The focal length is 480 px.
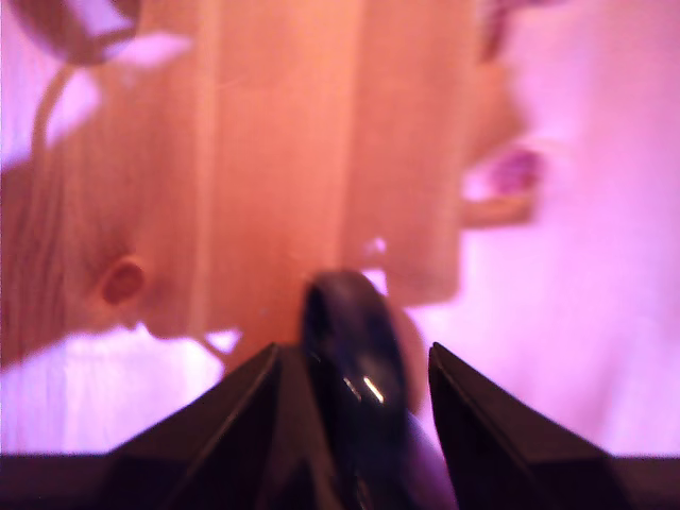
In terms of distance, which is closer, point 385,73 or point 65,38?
point 65,38

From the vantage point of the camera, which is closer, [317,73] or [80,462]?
[80,462]

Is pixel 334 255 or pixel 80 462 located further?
pixel 334 255

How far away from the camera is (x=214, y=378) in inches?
7.36

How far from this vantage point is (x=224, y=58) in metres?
0.165

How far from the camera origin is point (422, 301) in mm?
204

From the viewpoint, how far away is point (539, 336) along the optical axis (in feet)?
0.747

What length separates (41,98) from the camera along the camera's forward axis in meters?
0.154

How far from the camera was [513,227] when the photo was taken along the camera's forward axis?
0.210m

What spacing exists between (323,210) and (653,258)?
0.164 m

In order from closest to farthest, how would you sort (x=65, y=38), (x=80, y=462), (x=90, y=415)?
(x=80, y=462), (x=65, y=38), (x=90, y=415)

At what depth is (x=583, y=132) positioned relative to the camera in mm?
207

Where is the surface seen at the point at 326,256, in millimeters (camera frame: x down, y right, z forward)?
(1, -8, 188)

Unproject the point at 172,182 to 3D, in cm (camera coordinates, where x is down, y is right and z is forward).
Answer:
(-2.5, -6.0, 16.9)

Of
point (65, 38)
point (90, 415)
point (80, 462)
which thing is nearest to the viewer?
point (80, 462)

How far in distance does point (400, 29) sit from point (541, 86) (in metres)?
0.064

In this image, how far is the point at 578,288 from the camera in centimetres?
22.6

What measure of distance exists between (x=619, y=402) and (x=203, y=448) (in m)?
0.240

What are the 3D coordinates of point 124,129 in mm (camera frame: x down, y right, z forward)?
(-42, -74, 162)

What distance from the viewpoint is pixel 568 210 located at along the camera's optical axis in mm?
215

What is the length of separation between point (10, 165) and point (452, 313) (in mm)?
172

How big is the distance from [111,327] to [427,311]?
0.123 m

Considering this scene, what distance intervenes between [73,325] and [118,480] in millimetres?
135
